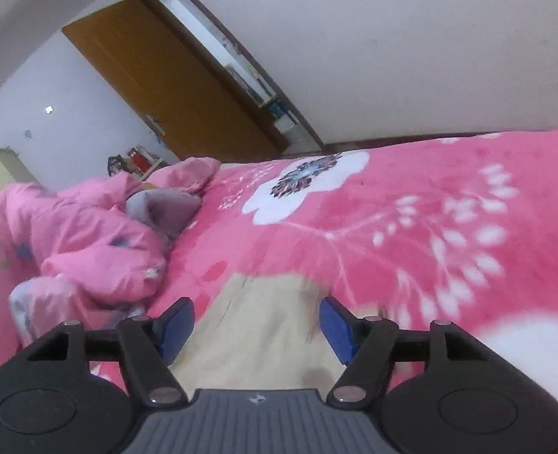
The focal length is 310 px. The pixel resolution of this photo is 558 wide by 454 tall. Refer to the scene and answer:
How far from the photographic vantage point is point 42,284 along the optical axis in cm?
45.2

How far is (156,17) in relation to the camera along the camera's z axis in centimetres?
213.3

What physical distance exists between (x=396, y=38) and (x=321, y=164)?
0.810 metres

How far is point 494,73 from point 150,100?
2093mm

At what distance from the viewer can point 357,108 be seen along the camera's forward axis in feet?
4.775

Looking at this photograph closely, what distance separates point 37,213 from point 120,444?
76.5 cm

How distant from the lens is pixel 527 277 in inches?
5.25

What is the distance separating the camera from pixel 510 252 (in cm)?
15.2

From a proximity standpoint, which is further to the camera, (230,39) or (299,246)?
(230,39)

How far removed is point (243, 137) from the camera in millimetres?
2488

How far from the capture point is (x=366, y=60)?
1.137 m

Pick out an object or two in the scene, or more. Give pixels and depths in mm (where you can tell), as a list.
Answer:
- beige trousers (260, 339)
- wooden door (167, 77): 2121 mm

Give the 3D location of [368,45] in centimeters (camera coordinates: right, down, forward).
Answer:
(36.1, -70.8, 106.2)

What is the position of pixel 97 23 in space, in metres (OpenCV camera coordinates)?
(-1.375, -1.596, 1.770)

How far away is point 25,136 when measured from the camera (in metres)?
1.915

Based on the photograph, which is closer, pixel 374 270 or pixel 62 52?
pixel 374 270

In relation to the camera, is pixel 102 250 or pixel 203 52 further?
pixel 203 52

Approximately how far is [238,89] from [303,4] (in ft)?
5.052
